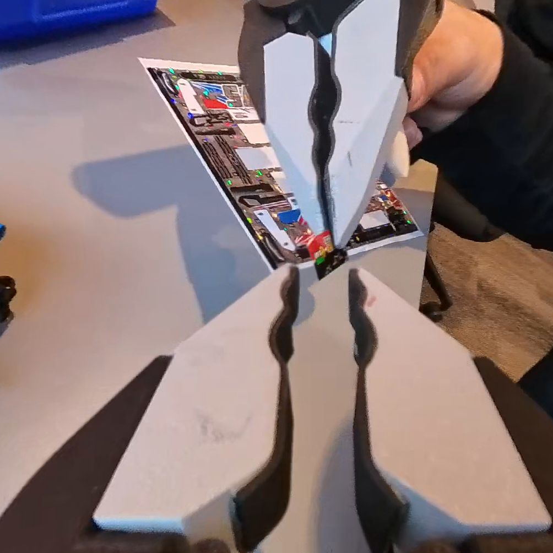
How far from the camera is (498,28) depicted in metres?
0.248

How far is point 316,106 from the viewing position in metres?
0.185

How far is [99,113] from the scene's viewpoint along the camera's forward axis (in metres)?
0.312

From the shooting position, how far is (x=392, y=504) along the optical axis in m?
0.064

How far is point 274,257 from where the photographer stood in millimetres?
295

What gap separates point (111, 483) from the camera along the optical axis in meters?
0.070

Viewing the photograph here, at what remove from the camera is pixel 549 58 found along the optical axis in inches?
34.10

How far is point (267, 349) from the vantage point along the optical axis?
96mm

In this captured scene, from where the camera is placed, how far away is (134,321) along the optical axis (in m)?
0.234
